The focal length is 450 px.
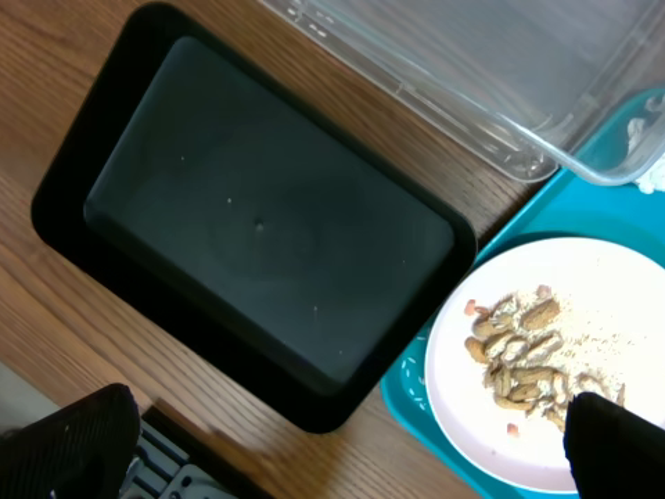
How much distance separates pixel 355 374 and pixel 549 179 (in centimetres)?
20.0

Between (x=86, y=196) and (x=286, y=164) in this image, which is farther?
(x=86, y=196)

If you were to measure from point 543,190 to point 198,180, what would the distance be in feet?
0.803

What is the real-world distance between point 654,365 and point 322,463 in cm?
25.9

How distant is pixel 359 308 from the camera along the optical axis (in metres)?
0.336

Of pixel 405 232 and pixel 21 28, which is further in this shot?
pixel 21 28

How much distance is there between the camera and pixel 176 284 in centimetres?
35.7

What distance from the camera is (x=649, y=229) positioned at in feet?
0.966

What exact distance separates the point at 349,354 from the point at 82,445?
0.274 metres

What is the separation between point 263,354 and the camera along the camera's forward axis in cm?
35.3

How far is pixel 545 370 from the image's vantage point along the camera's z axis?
0.303 m

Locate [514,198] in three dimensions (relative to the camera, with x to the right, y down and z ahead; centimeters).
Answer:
(12.8, -3.5, 30.9)

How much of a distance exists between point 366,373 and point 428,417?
0.060 metres

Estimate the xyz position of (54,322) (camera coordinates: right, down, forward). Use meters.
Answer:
(-0.230, 0.060, 0.381)

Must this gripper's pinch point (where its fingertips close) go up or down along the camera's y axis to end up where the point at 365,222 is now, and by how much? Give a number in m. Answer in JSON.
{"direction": "up", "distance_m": 0.053}

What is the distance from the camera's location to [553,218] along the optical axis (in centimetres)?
30.3

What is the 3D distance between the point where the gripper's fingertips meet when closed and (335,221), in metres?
0.240

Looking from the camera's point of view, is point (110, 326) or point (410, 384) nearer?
point (410, 384)

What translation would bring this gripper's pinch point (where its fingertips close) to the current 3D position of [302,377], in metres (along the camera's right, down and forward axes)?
(-0.026, 0.066, 0.257)

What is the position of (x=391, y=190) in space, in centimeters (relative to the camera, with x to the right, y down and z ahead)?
(4.2, -4.2, 31.9)

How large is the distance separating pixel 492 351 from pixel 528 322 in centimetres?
3.2

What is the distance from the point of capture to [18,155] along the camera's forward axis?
0.361 metres

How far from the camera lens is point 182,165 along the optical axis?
340mm

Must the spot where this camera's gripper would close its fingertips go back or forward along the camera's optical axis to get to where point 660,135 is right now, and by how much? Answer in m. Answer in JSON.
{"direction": "forward", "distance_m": 0.113}

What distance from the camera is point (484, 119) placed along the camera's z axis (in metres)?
0.303
